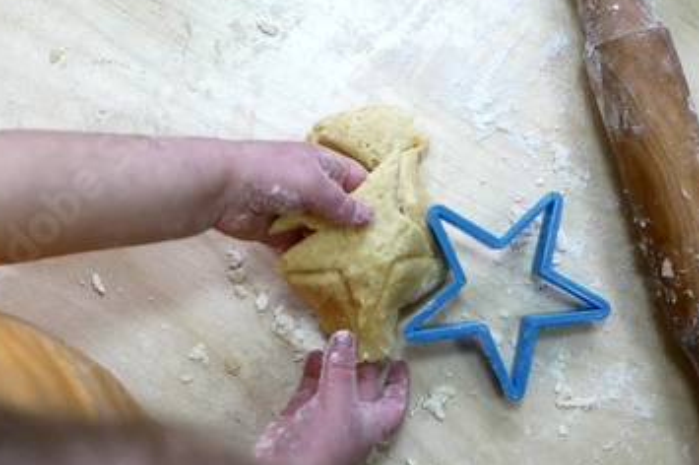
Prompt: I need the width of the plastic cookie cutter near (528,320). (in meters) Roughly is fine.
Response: 0.09

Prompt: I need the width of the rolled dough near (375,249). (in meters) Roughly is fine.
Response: 0.07

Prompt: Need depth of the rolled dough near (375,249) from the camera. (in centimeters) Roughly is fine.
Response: 68

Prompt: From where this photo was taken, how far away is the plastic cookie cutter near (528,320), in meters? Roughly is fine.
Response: 0.70

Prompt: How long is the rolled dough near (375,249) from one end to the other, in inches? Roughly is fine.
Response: 5

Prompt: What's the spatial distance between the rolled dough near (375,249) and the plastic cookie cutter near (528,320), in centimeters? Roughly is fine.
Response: 8

